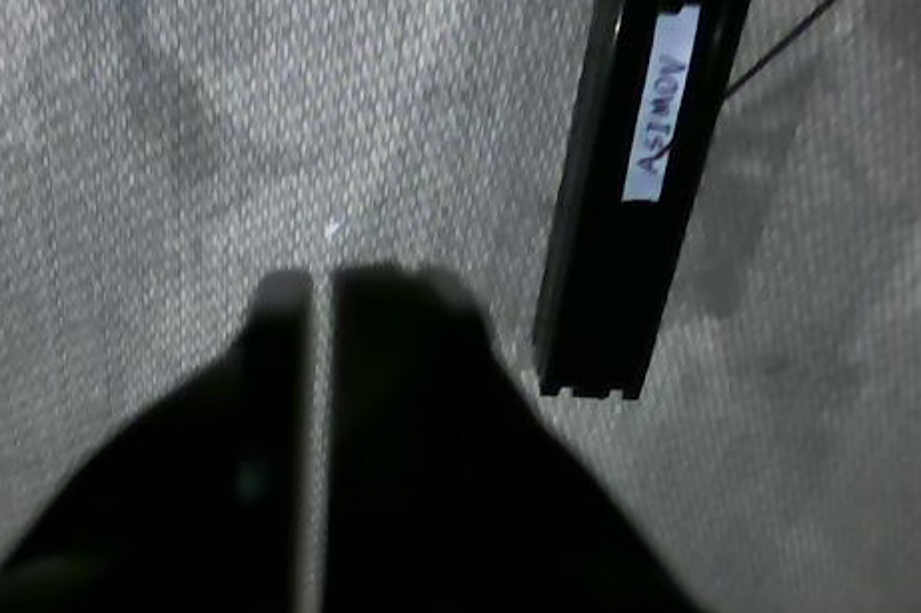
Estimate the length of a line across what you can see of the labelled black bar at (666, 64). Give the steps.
Physical span ≈ 6.7 cm
Edge pixels: (588, 48), (727, 77)
Apparent span = √((727 − 588)² + (77 − 48)²) = 142 px
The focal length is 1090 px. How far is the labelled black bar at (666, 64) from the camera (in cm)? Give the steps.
Depth = focal length × physical span / apparent span = 1090 × 6.7 / 142 = 51.4 cm
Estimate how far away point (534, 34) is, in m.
0.553
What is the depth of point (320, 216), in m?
0.621
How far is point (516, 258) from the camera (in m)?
0.633
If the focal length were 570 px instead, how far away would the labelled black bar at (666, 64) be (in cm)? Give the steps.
Depth = focal length × physical span / apparent span = 570 × 6.7 / 142 = 26.9 cm
